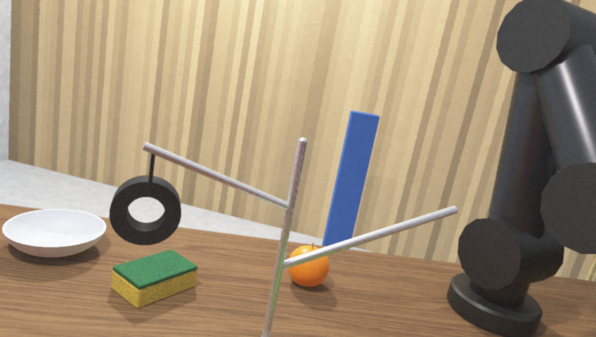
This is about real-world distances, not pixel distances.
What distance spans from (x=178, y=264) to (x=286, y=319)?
0.565 feet

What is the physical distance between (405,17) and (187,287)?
2509mm

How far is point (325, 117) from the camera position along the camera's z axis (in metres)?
2.97

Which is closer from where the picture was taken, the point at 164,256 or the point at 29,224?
the point at 164,256

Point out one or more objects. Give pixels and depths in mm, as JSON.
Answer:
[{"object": "bowl", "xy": [53, 232], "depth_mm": 716}, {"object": "sponge", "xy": [153, 277], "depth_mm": 589}]

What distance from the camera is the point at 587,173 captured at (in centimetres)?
52.2

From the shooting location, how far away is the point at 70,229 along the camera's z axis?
0.73 metres

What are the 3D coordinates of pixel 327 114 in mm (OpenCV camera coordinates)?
(199, -362, 2959)

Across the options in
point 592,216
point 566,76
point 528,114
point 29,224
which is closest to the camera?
point 592,216

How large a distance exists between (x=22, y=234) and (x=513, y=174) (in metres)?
0.75

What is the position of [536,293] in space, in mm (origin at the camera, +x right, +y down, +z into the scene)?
(450, 237, 839)

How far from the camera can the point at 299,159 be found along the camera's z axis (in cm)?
40.4

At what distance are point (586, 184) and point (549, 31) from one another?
221 mm

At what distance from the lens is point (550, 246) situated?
0.68 metres

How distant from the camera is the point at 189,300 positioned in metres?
0.61

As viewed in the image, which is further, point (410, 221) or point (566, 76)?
point (566, 76)

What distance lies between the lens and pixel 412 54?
277.4 cm

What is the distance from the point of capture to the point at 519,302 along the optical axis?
0.69 m
